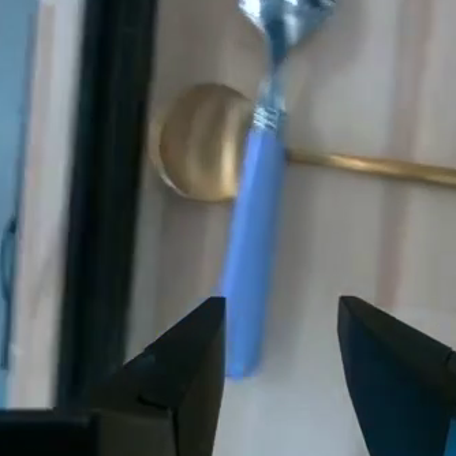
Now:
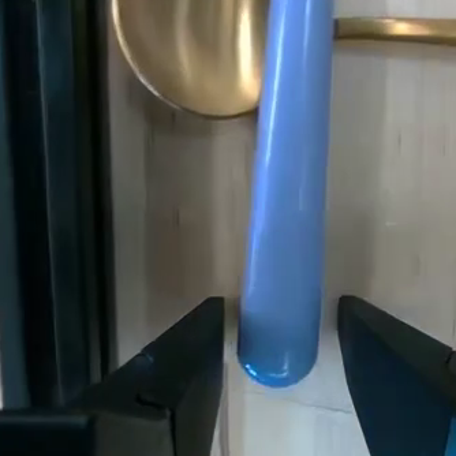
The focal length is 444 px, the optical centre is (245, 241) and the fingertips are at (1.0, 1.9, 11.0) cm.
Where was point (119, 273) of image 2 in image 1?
[137, 295]
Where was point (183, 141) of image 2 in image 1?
[186, 214]
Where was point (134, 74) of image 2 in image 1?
[159, 173]
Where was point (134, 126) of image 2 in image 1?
[156, 203]
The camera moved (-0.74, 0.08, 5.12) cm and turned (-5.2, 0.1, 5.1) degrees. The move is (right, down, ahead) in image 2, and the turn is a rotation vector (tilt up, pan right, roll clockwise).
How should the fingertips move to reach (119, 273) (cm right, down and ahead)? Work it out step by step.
Match in image 1: (137, 295)
Lens distortion: small
With the camera's turn undone = (137, 295) rotated by (5.2, -0.1, -5.1) degrees = (140, 264)
Parallax in x = 140 - 119 = 21 px
Pixels from centre = 140 - 245 = -105 px
Depth = (focal length * move right - pixels from centre * move ahead) / parallax = (444 * (-0.74) - (-105) * 5.12) / 21 = (-328.56 - (-537.6)) / 21 = 209.04 / 21 = 10.0 cm
Right of the camera = (x - centre x) * depth / focal length = (119 - 245) * 10.0 / 444 = -2.8 cm
Down from the camera = (y - centre y) * depth / focal length = (273 - 241) * 10.0 / 444 = 0.7 cm
Offset = (right, down, depth) - fingertips = (-2.8, 0.7, 10.0) - (1.0, 1.9, 11.0) = (-3.8, -1.2, -1.0) cm
Between the fingers? maybe
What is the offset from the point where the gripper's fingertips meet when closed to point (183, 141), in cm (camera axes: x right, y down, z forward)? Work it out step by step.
Match in image 1: (186, 214)
Lens distortion: small
With the camera's turn undone = (186, 214) rotated by (5.2, -0.1, -5.1) degrees = (181, 179)
Parallax in y = 179 - 141 = 38 px
Pixels from centre = 179 - 241 = -62 px
Depth = (focal length * move down - pixels from centre * move ahead) / parallax = (444 * 0.08 - (-62) * 5.12) / 38 = (35.52 - (-317.44)) / 38 = 352.96 / 38 = 9.3 cm
Right of the camera = (x - centre x) * depth / focal length = (183 - 245) * 9.3 / 444 = -1.3 cm
Down from the camera = (y - centre y) * depth / focal length = (141 - 241) * 9.3 / 444 = -2.1 cm
Offset = (right, down, depth) - fingertips = (-1.3, -2.1, 9.3) - (1.0, 1.9, 11.0) = (-2.3, -4.0, -1.7) cm
Between the fingers? no
